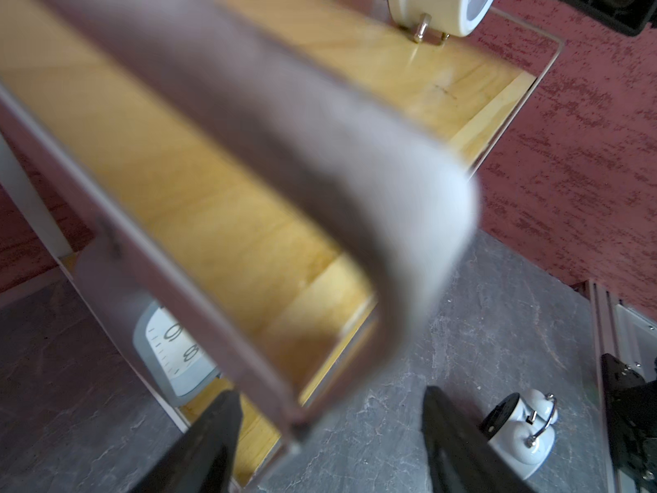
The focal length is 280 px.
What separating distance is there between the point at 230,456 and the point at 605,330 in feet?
2.571

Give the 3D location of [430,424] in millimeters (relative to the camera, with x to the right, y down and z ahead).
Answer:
(32, 51, 86)

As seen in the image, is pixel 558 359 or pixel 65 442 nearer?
pixel 65 442

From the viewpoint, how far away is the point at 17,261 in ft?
1.108

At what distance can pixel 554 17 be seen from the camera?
1.654 ft

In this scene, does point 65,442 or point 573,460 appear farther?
point 573,460

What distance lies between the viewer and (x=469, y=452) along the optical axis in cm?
6.6

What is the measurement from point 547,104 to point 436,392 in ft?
2.327

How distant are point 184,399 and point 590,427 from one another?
0.581 meters

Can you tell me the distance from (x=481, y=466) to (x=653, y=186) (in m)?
0.780

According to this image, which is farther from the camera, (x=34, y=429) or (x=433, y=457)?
(x=34, y=429)

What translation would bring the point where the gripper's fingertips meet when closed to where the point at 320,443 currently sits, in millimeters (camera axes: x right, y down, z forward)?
(-9, 160, 221)

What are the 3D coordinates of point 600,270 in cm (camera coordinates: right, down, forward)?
(64.4, 5.3, 65.1)

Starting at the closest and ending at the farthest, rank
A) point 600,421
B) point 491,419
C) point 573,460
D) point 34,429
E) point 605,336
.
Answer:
point 34,429 < point 491,419 < point 573,460 < point 600,421 < point 605,336

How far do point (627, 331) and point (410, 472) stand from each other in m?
0.607

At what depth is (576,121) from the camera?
55.4 cm

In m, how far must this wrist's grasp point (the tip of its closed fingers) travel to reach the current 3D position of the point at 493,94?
0.166

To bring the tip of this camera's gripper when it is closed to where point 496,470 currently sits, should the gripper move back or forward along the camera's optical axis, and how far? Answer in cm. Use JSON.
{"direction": "back", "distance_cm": 3.5}

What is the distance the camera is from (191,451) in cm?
6.7

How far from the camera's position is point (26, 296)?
1.085ft

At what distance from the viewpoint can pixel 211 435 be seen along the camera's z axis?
73 mm

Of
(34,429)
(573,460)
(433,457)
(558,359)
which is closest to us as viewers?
(433,457)

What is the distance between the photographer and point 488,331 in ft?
1.605

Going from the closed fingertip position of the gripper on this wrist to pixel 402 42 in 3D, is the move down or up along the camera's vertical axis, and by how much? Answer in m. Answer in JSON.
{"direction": "up", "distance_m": 0.160}

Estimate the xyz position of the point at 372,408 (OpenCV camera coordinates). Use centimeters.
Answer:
(5.6, 19.4, 35.5)

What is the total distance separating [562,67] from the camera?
52.9cm

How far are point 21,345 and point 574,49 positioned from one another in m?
0.928
